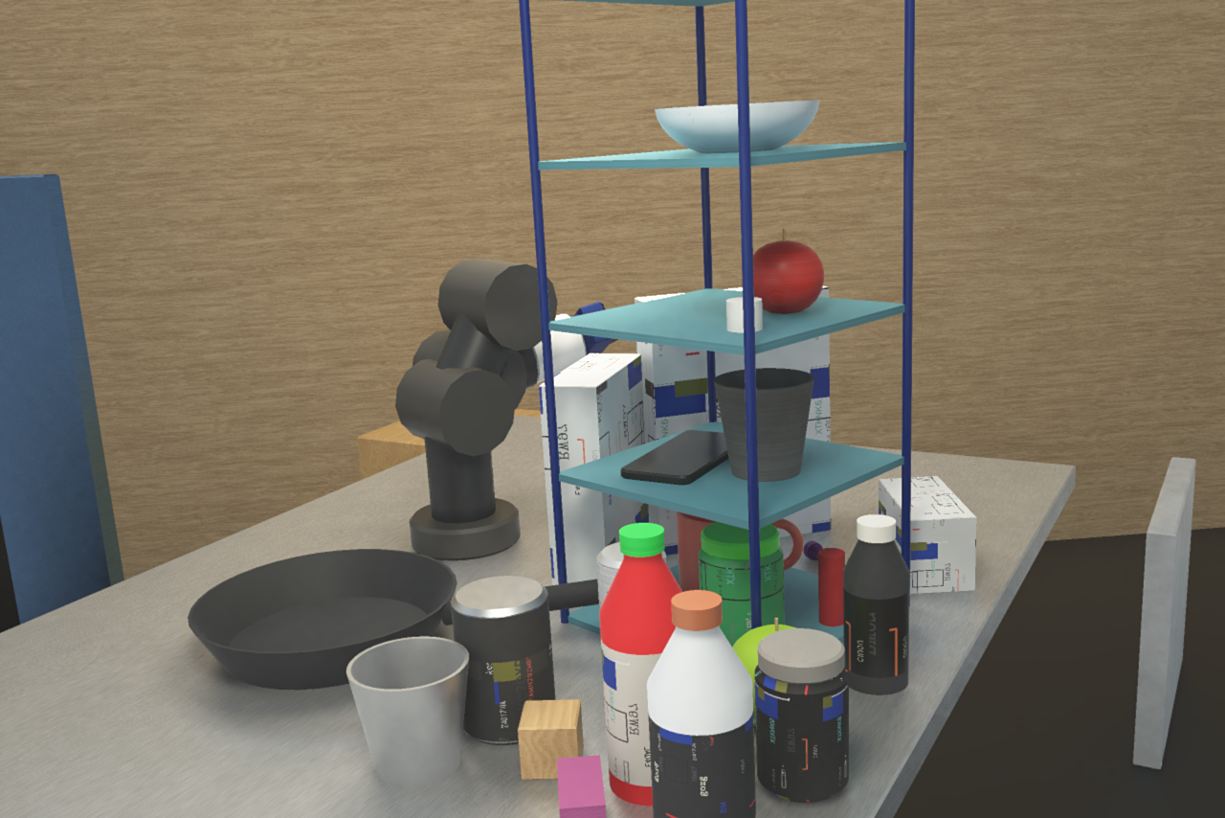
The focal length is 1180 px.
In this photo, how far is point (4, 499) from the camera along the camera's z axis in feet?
8.078

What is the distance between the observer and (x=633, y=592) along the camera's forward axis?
2.542 ft

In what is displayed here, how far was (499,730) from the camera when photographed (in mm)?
881

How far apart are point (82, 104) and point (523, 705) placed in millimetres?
2860

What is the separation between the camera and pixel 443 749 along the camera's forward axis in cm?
83.7

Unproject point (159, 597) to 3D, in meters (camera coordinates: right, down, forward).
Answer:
(-0.468, 0.194, 1.215)

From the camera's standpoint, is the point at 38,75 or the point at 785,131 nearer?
the point at 785,131

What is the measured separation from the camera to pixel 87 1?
3099 mm

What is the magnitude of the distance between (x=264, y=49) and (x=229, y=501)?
1282mm

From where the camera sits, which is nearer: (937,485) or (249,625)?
(249,625)

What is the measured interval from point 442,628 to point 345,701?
0.489ft

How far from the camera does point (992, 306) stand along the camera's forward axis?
11.433 ft

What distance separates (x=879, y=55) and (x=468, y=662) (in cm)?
283.9

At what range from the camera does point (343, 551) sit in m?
1.190

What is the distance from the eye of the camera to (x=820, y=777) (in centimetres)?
78.3

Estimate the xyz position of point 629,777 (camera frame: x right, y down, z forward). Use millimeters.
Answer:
(11, 250, 799)

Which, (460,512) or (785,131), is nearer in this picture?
(785,131)
